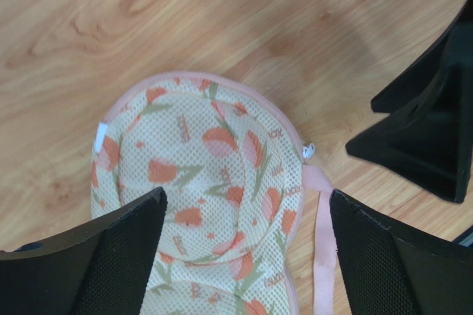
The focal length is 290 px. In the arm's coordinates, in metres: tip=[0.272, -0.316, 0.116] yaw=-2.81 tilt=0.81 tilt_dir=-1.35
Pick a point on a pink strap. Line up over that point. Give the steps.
Pink strap: pixel (315, 180)
Spot straight below the gripper: (236, 176)
Error right in the image ≈ 0.073 m
Error up in the image ≈ -0.006 m
Image right, in the arm's axes = (cos(yaw), sin(yaw)) = (cos(-2.81), sin(-2.81)) = (-0.946, -0.326)
Image up, in the arm's axes = (-sin(yaw), cos(yaw)) = (0.326, -0.946)
Move = error right * image right + error up * image up = 0.073 * (-0.946, -0.326) + (-0.006) * (0.326, -0.946) = (-0.071, -0.018) m
Goal = tip + move = (0.272, -0.316) + (-0.071, -0.018) = (0.201, -0.334) m
Length of the move = sqrt((-0.071)^2 + (-0.018)^2) = 0.073 m
Lined up before moving (within 0.02 m)? 0.073 >= 0.02, so no
